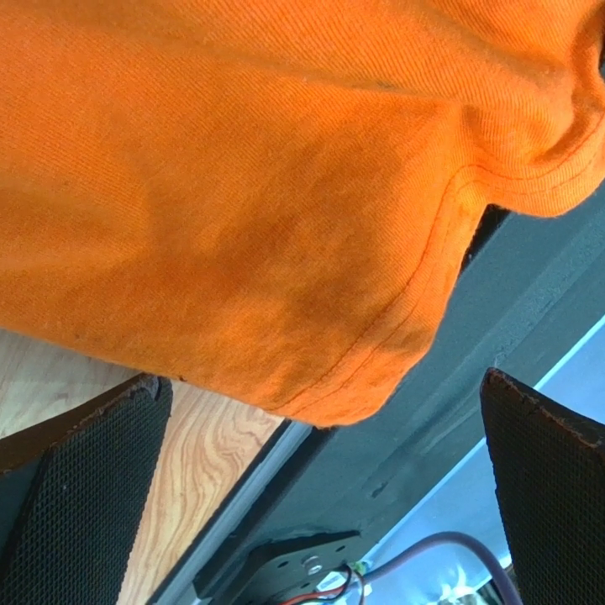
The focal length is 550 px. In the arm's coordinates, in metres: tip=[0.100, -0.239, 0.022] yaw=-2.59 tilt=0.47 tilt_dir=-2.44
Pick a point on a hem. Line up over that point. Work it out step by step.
Hem: pixel (334, 378)
Spot straight below the gripper: (321, 377)
Gap right in the image ~ 0.000 m
Gap up in the image ~ 0.006 m
Image right, in the arm's axes = (cos(yaw), sin(yaw)) = (cos(-2.59), sin(-2.59)) = (-0.852, -0.524)
Image up, in the arm's axes = (-sin(yaw), cos(yaw)) = (0.524, -0.852)
Move = gap right * image right + gap up * image up = 0.000 * (-0.852, -0.524) + 0.006 * (0.524, -0.852) = (0.003, -0.005) m
New position = tip + move = (0.100, -0.239) + (0.003, -0.005) = (0.103, -0.244) m
Distance to move = sqrt(0.003**2 + (-0.005)**2) = 0.006 m
Already lined up (within 0.02 m)? 0.006 < 0.02, so yes
